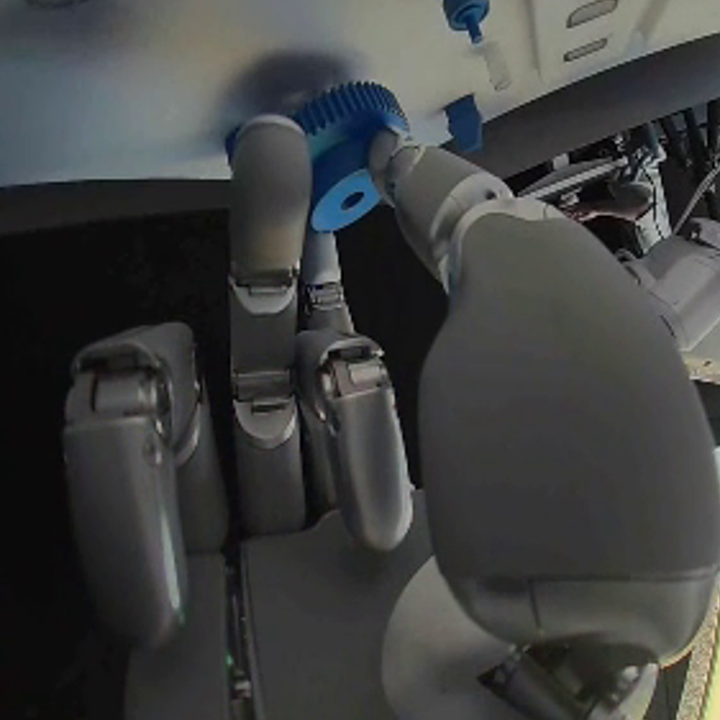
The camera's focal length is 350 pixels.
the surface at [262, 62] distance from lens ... 0.10 m.
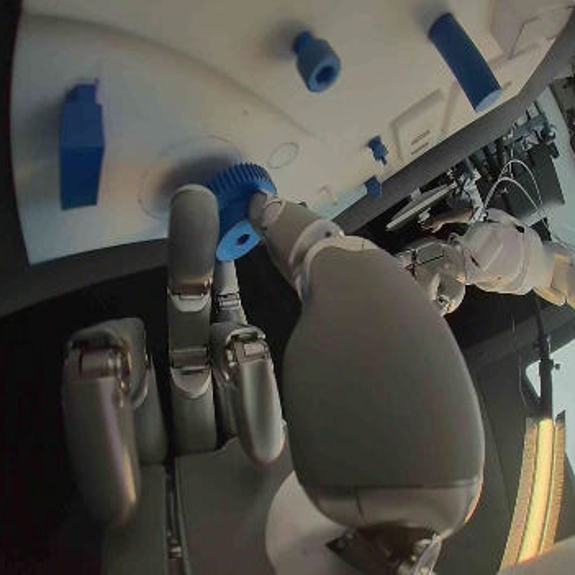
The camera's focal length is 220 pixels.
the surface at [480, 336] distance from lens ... 2.28 m.
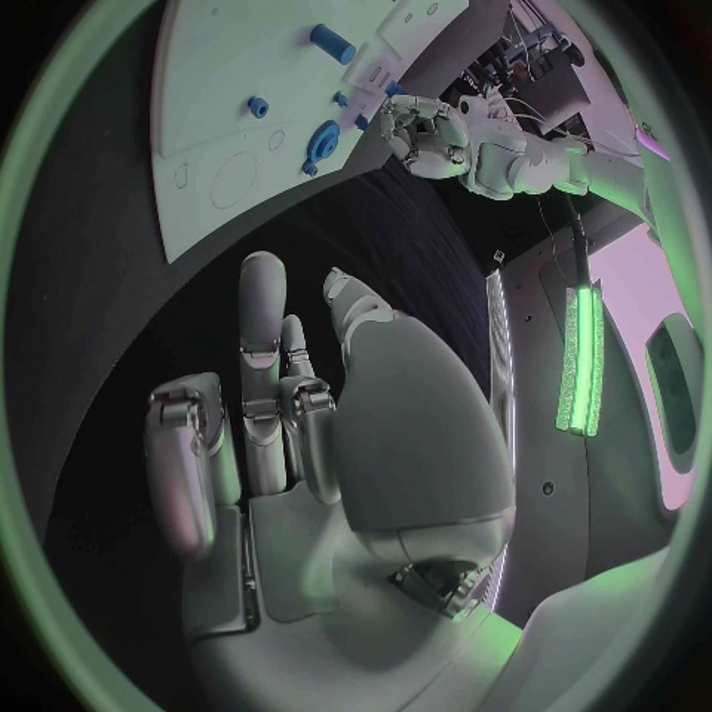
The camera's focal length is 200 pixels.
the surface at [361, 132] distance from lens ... 0.32 m.
